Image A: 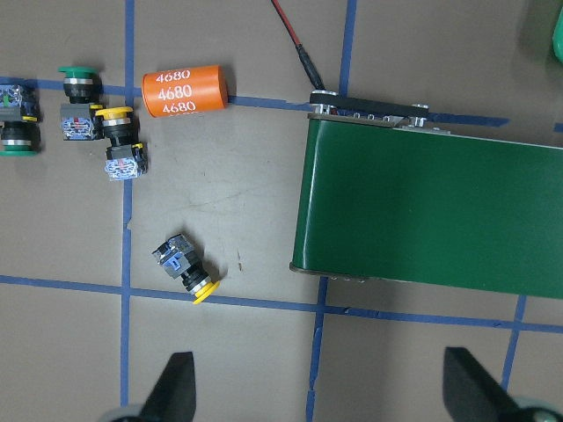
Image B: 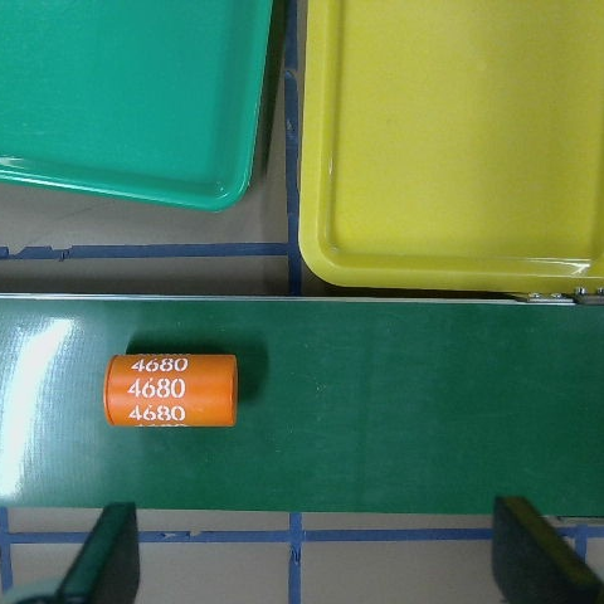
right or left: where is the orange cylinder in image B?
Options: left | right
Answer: left
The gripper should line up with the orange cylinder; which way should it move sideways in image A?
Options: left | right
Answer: left
